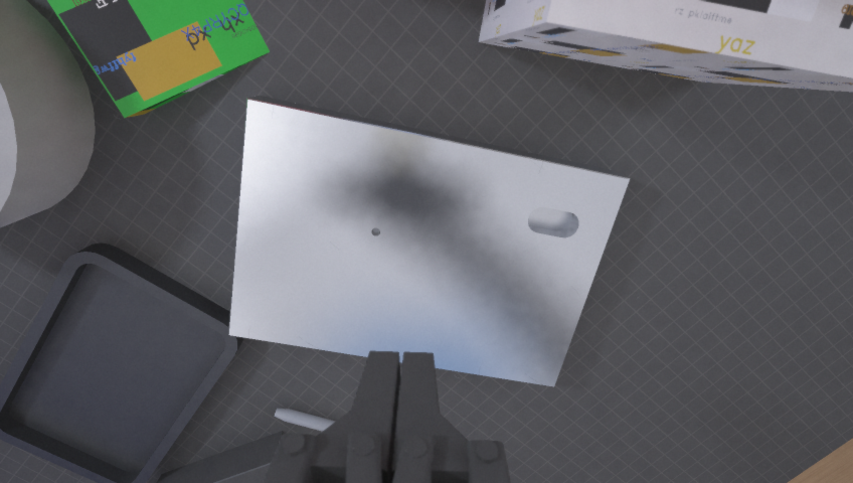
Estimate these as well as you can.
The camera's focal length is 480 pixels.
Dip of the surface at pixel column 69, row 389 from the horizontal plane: 0°
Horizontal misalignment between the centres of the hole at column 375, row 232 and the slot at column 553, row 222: 8.5 centimeters
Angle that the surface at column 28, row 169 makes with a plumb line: 0°
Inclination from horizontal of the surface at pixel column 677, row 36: 0°
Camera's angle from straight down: 21°
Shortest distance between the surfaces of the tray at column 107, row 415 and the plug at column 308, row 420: 3.8 centimeters
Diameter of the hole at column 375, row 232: 0.4 centimeters
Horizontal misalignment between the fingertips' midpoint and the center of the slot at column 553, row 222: 7.2 centimeters
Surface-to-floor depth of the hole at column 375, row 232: 0.4 centimeters
